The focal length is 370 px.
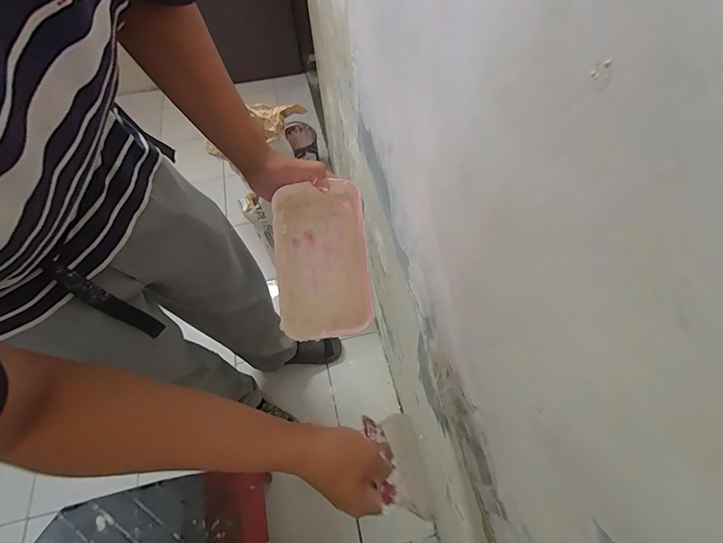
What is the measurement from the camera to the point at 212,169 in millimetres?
1690

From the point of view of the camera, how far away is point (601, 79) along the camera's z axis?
0.165 meters

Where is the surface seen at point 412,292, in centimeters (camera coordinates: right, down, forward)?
(8.8, 3.7, 64.4)

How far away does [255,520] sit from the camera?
89.6cm

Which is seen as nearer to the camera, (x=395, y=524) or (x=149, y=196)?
(x=149, y=196)

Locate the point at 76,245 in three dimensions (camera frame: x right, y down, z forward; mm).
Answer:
(-360, -33, 469)

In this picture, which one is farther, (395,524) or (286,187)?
(395,524)

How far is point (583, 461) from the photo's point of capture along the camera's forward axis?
0.245 meters

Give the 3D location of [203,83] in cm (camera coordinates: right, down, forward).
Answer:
(-18.2, -21.7, 43.0)

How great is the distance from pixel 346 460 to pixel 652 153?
343mm

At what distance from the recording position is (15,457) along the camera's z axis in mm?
294

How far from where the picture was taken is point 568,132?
0.188 m

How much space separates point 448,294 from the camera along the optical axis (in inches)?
17.53

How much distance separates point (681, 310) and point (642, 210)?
0.145 ft

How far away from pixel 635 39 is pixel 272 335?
105.5 cm

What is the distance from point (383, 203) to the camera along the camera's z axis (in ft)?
2.350

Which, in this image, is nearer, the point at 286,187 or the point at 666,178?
the point at 666,178

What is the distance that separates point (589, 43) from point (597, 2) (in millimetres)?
15

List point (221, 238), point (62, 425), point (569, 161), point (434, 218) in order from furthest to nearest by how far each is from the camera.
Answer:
point (221, 238), point (434, 218), point (62, 425), point (569, 161)

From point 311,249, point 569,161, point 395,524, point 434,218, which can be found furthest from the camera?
point 395,524

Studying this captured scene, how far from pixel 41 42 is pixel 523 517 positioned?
1.832 feet

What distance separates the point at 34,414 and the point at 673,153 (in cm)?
44.5

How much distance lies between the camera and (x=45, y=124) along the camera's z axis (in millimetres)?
267
